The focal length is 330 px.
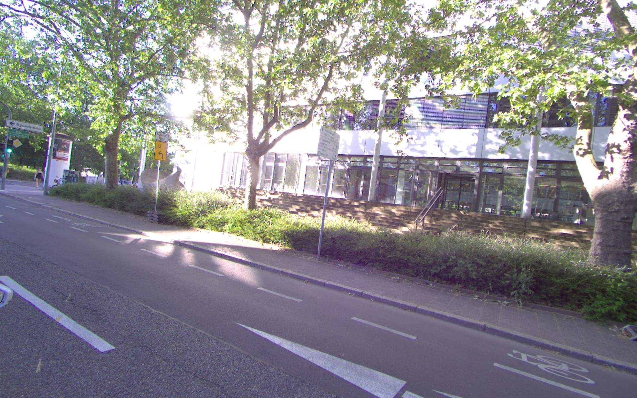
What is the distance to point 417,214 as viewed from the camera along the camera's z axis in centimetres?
1618

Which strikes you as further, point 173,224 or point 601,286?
point 173,224

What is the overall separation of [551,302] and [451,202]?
55.8 m

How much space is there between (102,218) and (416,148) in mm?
17421

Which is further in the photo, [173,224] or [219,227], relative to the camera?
[173,224]

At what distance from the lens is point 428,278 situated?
7.92 metres

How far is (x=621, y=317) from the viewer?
5.99 metres

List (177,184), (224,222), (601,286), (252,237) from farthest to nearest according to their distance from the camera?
(177,184) > (224,222) > (252,237) > (601,286)

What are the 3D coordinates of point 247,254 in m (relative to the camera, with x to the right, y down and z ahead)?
(-2.01, 1.23, 9.00)

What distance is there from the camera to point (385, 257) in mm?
8650

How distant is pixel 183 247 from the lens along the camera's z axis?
9.45 meters

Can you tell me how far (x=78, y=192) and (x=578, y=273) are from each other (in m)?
21.7

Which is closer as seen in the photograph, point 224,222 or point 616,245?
point 616,245

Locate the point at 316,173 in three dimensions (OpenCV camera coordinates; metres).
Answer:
(-0.27, -2.69, 26.70)

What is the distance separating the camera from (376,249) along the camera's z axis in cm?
881

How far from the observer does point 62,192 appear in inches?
729

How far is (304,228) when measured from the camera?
1032cm

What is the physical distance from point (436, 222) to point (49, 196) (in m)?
21.7

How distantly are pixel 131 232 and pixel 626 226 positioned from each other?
13223 millimetres

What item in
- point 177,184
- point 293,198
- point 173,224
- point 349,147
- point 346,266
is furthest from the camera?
point 349,147

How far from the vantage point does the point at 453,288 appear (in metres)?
7.48

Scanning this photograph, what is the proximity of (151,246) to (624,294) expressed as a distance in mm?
10372

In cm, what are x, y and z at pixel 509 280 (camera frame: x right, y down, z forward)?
(401, 149, 694)
